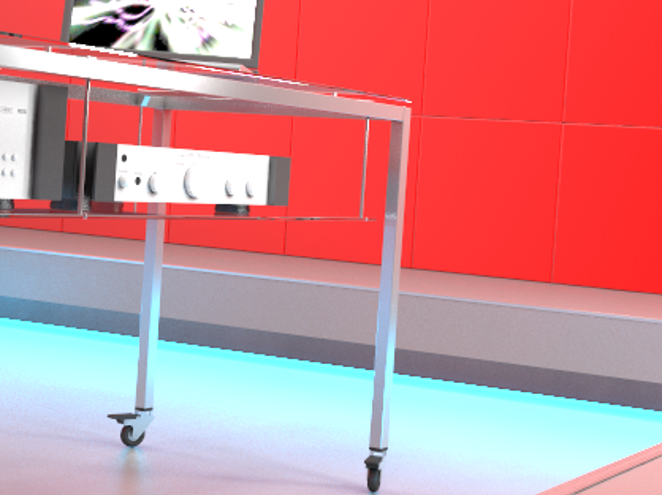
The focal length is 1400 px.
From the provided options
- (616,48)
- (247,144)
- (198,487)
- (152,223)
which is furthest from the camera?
(247,144)

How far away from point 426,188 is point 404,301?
937mm

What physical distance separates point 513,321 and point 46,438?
1243mm

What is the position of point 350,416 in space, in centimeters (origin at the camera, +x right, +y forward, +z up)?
(5, 321, -38)

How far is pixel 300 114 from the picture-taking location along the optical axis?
2554 mm

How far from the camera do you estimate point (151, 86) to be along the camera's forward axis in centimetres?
188

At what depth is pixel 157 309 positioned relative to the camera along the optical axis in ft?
9.05

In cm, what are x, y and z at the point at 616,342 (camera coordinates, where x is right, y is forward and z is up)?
(69, 336, -23)

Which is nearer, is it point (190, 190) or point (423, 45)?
point (190, 190)

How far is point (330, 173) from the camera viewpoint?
475 centimetres

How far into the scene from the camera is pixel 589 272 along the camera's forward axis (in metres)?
4.25

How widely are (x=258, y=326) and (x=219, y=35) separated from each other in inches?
62.5

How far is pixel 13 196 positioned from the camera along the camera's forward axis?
1756 millimetres

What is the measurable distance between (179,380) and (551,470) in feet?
3.96

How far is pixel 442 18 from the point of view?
14.8 feet

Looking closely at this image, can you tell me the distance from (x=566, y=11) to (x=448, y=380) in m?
1.25

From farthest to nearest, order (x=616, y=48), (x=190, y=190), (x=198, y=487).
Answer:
1. (x=616, y=48)
2. (x=198, y=487)
3. (x=190, y=190)

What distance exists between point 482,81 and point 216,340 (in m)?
1.16

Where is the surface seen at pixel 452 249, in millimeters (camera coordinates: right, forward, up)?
(390, 4506, -5)

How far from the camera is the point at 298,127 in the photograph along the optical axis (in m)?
4.82

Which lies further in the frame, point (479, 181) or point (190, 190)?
point (479, 181)

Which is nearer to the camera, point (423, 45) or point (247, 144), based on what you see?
point (423, 45)

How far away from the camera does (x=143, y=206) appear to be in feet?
7.34
